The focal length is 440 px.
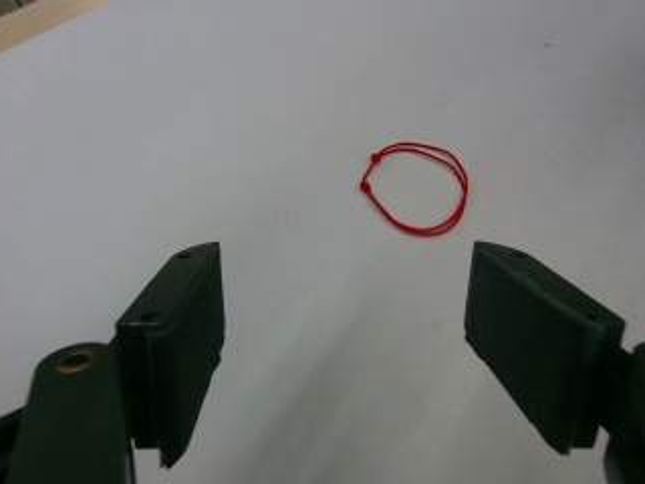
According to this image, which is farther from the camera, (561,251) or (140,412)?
(561,251)

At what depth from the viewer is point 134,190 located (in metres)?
0.21

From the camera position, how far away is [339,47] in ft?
0.94

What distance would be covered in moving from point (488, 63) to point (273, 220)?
17.9 centimetres

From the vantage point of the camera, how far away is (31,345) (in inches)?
6.43

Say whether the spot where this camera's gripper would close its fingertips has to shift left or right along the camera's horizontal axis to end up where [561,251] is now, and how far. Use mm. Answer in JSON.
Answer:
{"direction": "right", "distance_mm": 98}

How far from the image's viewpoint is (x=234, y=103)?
0.822 feet

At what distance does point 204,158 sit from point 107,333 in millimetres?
100

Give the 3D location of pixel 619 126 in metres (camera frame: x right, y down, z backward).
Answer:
(0.162, -0.063, -0.242)

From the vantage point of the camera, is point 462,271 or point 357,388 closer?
point 357,388

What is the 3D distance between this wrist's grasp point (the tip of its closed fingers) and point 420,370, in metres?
0.07

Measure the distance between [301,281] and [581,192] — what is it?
0.469 feet

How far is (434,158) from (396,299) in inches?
3.38

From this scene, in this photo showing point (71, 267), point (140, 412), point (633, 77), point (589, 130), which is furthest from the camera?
point (633, 77)

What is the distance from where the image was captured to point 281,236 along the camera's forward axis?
0.20 metres

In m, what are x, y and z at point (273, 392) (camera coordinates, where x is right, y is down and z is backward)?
(-0.018, 0.053, -0.155)

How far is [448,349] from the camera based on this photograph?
16.5 centimetres

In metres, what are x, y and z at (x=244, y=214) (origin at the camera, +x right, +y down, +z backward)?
(-0.036, -0.013, -0.202)

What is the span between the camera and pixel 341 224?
0.654 ft

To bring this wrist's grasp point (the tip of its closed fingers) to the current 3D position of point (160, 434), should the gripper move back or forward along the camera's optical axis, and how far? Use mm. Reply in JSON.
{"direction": "back", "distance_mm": 47}

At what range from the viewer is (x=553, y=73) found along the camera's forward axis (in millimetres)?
269

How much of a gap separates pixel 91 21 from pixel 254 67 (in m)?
0.14

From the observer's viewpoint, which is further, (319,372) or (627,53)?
(627,53)

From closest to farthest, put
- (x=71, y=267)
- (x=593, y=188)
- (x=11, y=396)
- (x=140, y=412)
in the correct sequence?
(x=140, y=412), (x=11, y=396), (x=71, y=267), (x=593, y=188)

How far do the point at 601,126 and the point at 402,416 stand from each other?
198 mm

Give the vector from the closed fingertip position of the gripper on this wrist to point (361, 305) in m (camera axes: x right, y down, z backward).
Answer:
(0.009, 0.018, -0.062)

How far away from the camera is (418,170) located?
0.22 meters
